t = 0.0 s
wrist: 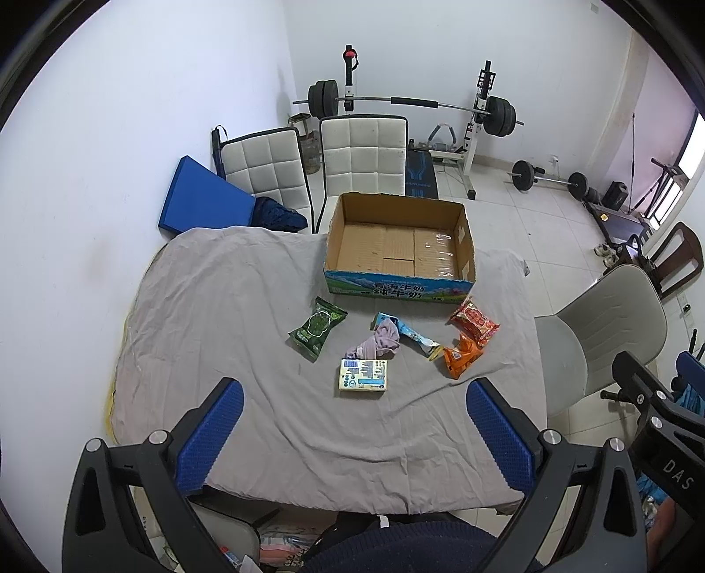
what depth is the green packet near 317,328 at Roughly 59.5 cm from the viewpoint.
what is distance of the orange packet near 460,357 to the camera Looks like 54.2 cm.
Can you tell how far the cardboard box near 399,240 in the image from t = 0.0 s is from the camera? Around 74.6 cm.
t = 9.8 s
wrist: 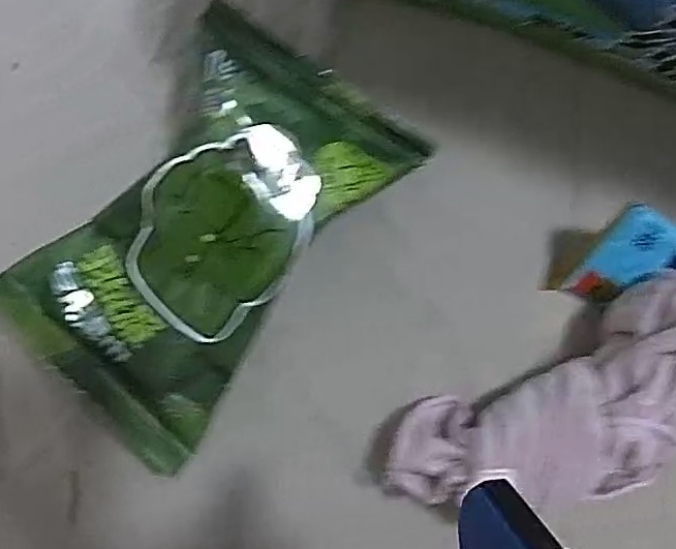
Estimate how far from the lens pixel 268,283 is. Its depth is about 18.3 cm.
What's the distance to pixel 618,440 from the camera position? Maybe 20.0 cm.
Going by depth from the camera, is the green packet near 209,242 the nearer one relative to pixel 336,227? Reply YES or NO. YES.
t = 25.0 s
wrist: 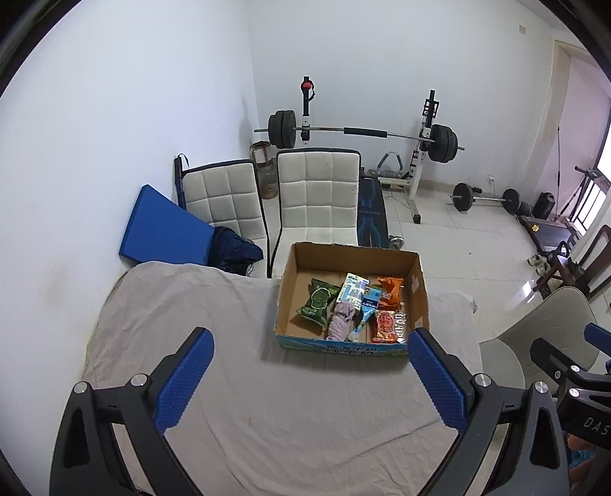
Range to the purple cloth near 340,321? The depth is 54.8 cm.
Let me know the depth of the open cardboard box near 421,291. 52.3 cm or so.
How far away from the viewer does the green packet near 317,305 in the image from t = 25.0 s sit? Around 59.1 cm.
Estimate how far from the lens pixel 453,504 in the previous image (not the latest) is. About 21.8 cm.
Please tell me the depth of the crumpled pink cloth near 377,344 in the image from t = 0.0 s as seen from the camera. Close to 56.9 cm.
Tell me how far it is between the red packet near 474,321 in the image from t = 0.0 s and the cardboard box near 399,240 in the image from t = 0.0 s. ~30.7 cm
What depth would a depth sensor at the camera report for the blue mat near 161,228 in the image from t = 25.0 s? The depth is 81.2 cm.
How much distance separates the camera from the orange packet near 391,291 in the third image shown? Somewhere near 58.4 cm.
